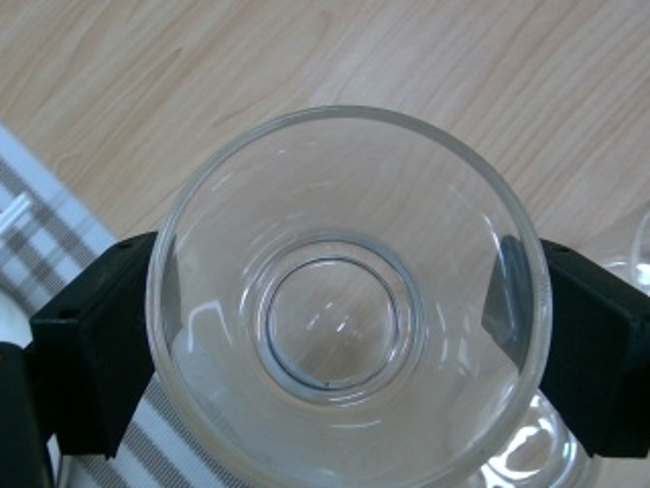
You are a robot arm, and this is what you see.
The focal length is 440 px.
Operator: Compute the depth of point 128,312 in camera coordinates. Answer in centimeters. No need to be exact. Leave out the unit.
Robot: 8
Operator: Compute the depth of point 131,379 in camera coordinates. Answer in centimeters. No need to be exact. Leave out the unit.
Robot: 8
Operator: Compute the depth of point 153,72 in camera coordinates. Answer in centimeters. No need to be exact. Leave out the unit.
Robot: 27
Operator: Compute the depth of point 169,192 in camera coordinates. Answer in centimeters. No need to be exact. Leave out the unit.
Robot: 25
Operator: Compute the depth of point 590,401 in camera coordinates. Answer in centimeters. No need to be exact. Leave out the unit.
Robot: 8
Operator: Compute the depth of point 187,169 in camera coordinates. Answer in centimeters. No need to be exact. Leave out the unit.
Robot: 25
